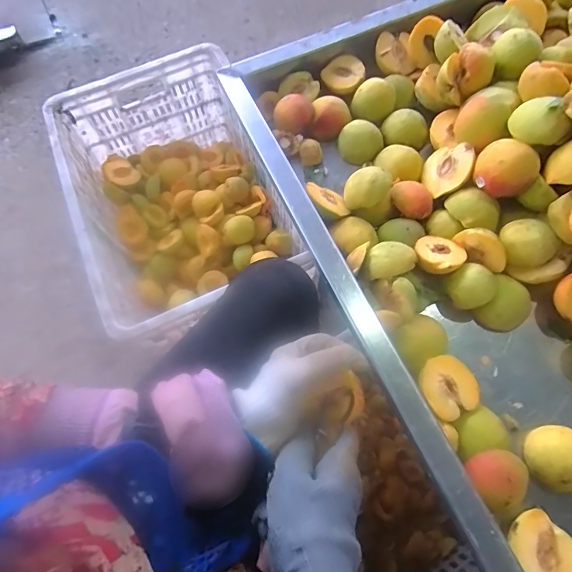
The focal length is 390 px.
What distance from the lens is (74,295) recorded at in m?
0.907

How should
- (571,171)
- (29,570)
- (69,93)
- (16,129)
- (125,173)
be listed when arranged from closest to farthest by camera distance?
(29,570)
(571,171)
(69,93)
(125,173)
(16,129)

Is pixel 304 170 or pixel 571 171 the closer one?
pixel 571 171

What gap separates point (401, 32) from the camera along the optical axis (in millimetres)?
533

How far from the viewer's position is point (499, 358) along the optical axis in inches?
15.92

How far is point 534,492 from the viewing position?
35.2cm

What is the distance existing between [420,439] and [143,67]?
32.69 inches

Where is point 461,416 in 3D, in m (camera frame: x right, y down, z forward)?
(0.164, 0.122, 0.364)

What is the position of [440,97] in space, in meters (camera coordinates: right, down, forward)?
(0.188, -0.230, 0.476)

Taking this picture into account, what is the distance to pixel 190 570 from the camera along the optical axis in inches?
11.06

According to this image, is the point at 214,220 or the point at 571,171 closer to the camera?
the point at 571,171

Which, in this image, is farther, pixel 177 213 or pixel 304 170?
pixel 177 213

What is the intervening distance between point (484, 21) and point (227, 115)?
2.036 feet

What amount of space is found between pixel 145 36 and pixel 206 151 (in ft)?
2.148

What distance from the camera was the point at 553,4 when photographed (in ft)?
1.709

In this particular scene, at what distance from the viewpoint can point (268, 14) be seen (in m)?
1.275

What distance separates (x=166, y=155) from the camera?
93.9 centimetres

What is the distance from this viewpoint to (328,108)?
1.651 feet

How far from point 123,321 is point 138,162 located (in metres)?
0.503

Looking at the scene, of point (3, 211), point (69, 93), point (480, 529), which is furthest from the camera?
point (3, 211)

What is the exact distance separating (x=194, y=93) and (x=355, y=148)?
544 mm

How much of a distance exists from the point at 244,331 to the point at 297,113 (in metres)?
0.304

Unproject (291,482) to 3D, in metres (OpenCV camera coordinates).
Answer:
(0.004, 0.143, 0.284)
